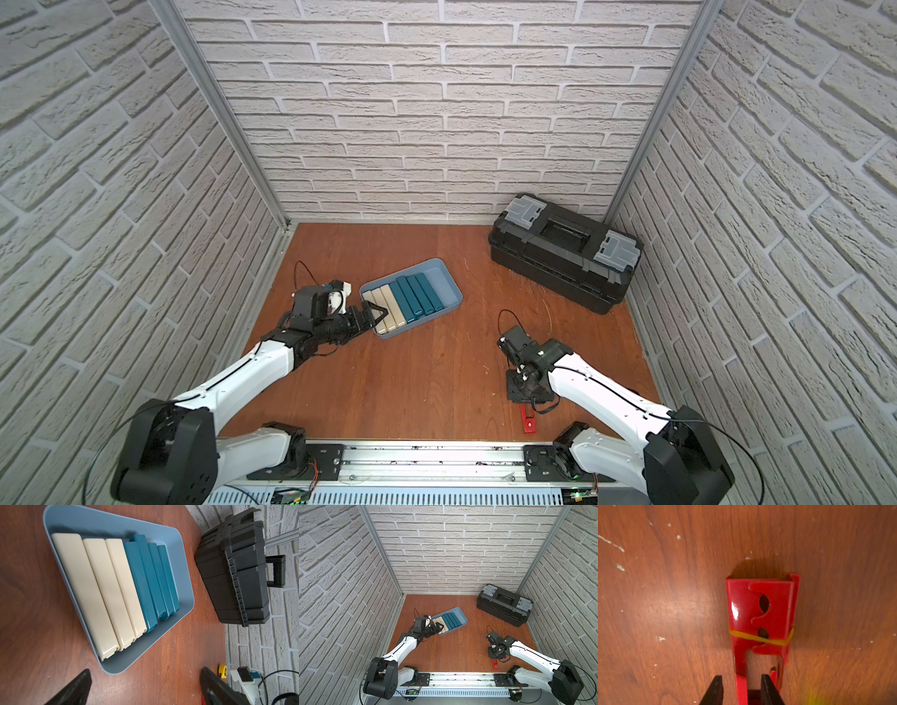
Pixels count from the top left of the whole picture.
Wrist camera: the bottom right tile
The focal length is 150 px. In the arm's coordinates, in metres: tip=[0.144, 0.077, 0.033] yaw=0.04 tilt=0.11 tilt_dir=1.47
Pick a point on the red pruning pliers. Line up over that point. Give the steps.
Red pruning pliers: pixel (761, 608)
Spot straight below the gripper: (746, 673)
Error right in the image ≈ 0.010 m
Error up in the image ≈ 0.048 m
Image right, in the arm's axes = (cos(yaw), sin(yaw)) = (cos(0.04), sin(0.04)) = (0.999, 0.040)
Image up, in the arm's axes = (-sin(yaw), cos(yaw)) = (-0.040, 0.999)
Move = error right * image right + error up * image up = 0.010 * (0.999, 0.040) + 0.048 * (-0.040, 0.999) = (0.008, 0.048) m
Target = tip + move = (0.144, 0.077) + (0.008, 0.048) = (0.152, 0.125) m
Length of the move = sqrt(0.008^2 + 0.048^2) = 0.049 m
Lined up before the move (within 0.02 m)? 0.049 >= 0.02, so no
